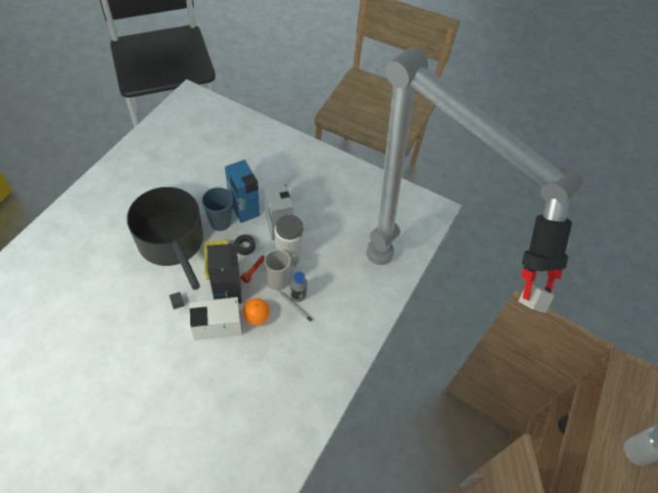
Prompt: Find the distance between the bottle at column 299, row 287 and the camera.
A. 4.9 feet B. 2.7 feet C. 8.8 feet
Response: A.

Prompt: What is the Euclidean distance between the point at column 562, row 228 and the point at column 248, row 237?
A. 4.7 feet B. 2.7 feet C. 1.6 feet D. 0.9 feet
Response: B.

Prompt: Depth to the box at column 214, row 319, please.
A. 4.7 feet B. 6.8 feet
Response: A.

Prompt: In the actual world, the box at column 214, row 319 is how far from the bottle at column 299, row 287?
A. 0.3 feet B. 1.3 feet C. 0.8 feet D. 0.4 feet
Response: C.

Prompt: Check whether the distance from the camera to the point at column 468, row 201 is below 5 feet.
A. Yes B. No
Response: B.

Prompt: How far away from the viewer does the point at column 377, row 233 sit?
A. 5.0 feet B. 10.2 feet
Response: A.

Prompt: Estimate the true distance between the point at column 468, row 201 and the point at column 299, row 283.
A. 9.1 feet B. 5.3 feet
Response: B.

